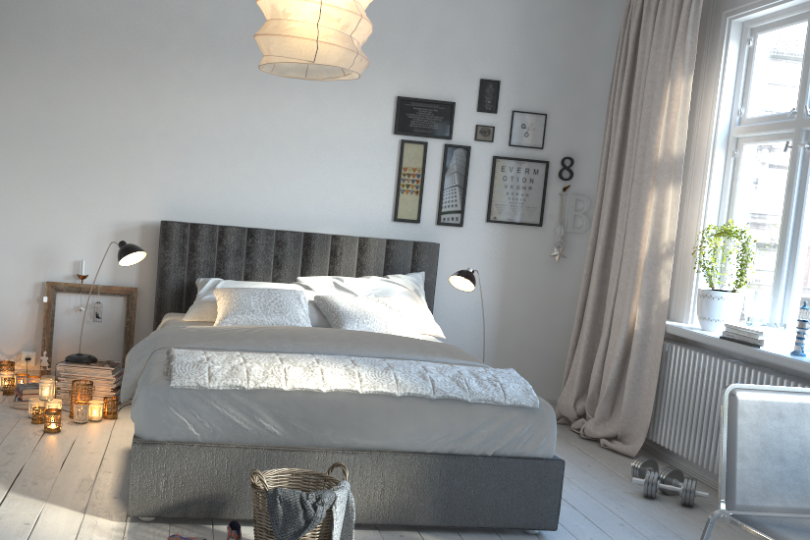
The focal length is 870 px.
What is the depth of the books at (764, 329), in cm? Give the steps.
Opposite edges: (724, 329), (795, 335)
True size ≈ 33.0 cm
Size in the image = sqrt((795 - 724)^2 + (335 - 329)^2) = 71 px
Depth = focal length * true size / size in the image = 870 * 33.0 / 71 = 404.4 cm
